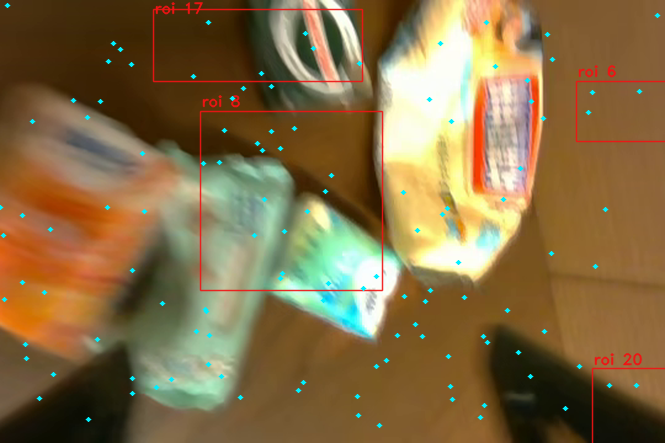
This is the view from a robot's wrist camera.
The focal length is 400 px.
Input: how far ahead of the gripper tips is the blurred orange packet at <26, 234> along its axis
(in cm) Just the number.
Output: 5.3
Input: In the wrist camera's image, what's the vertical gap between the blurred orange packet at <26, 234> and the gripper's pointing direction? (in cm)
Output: up by 0.8
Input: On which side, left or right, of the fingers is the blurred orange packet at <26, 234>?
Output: left
